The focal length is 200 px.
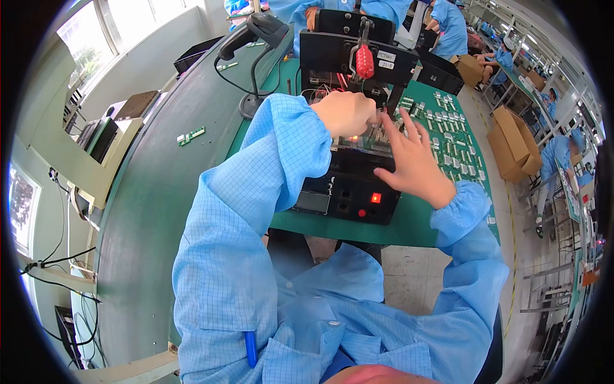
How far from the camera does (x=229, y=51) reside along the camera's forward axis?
35.1cm

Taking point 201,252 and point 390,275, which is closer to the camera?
point 201,252

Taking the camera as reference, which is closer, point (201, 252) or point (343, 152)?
point (201, 252)

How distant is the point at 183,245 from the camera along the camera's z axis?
198mm

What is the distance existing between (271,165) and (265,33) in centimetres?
29.9

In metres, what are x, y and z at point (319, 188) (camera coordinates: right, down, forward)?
(0.016, -0.002, 0.384)

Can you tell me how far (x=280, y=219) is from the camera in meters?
0.411

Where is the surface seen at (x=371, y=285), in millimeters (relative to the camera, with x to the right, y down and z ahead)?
(180, 287, 522)

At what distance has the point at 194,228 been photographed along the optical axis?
0.199 meters

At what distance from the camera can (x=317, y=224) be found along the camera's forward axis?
0.410m

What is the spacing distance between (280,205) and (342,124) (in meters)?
0.136

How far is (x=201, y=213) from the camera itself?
0.200 metres

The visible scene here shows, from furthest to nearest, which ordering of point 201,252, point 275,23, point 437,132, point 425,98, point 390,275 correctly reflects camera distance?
point 390,275
point 425,98
point 437,132
point 275,23
point 201,252

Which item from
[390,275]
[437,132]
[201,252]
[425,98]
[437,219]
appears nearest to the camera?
[201,252]

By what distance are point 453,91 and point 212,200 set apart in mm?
1947

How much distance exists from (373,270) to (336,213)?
0.278 m

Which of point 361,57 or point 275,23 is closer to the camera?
point 361,57

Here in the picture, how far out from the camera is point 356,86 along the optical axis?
0.284 meters

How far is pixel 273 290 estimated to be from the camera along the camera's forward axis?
23.9cm

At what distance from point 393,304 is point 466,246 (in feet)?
3.149

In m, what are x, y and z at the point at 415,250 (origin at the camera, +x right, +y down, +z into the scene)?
(0.680, 0.398, 1.120)

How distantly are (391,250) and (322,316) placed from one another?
976 mm

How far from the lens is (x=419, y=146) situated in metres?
0.287
